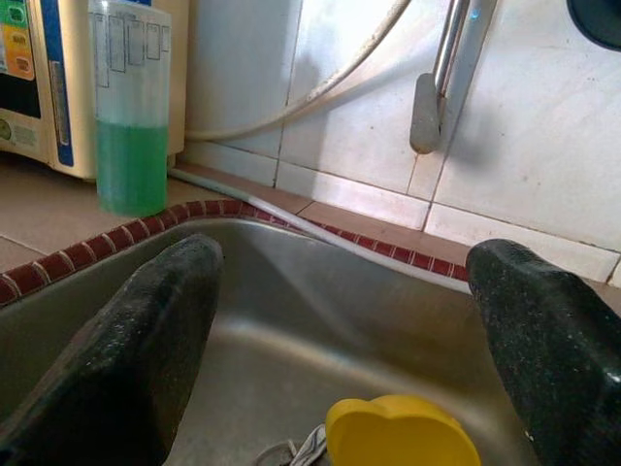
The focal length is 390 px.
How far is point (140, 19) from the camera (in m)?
0.29
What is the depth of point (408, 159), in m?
0.43
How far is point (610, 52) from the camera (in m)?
0.35
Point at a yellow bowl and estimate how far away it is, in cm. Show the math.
Pixel: (393, 429)
Edge pixels: (326, 430), (463, 430)
Apparent size = 463 - 326 = 137 px
Physical size: about 9.9 cm
Distance = focal length * physical size / apparent size = 390 * 9.9 / 137 = 28.2 cm
